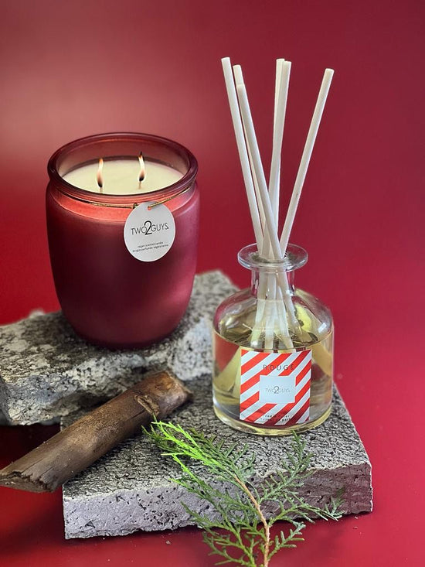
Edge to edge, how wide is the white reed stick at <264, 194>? Somewhere near 0.5 centimetres.
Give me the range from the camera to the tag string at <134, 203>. Maybe 109.7 centimetres.
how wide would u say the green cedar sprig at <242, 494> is Something like 9.4 centimetres.
